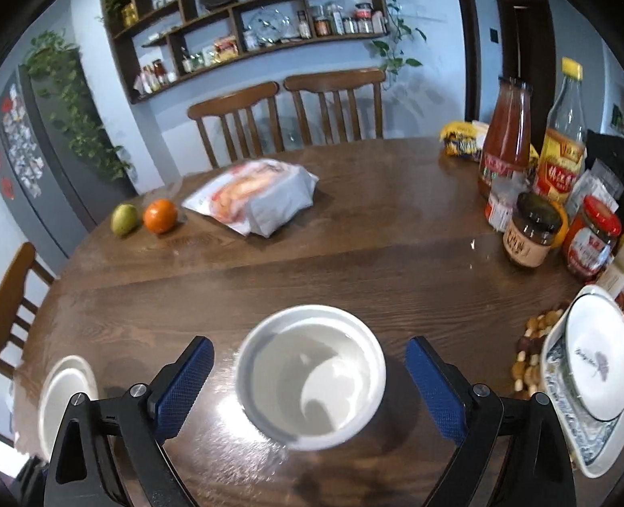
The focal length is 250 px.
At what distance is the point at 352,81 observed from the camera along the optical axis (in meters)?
0.842

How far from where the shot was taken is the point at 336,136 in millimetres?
1055

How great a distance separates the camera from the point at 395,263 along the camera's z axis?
9.25 inches

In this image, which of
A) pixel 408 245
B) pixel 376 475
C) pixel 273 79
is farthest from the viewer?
pixel 273 79

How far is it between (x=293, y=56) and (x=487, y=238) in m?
1.138

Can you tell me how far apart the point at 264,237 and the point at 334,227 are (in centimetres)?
8.5

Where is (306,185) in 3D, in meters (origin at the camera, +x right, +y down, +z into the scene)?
(-0.007, -0.084, 0.295)

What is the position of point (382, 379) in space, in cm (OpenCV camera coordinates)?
(3.5, 6.0, 10.6)

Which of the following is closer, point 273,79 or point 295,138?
point 273,79

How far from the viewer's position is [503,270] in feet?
0.663

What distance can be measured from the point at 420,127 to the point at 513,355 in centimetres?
131.0

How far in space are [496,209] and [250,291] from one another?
0.289 m

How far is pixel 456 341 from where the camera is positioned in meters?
0.167

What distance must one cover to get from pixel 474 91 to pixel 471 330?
306.5 centimetres

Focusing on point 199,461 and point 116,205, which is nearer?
point 199,461

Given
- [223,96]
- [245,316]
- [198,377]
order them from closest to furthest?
[198,377] < [245,316] < [223,96]

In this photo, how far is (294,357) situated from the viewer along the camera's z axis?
14.8 cm

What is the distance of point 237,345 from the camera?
19.9cm

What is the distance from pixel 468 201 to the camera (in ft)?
0.947

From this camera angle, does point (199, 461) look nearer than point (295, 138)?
Yes

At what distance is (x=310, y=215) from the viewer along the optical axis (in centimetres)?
31.4

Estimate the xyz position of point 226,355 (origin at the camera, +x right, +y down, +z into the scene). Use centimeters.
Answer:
(-7.5, 8.8, 19.4)

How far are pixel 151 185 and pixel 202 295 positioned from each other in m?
1.306
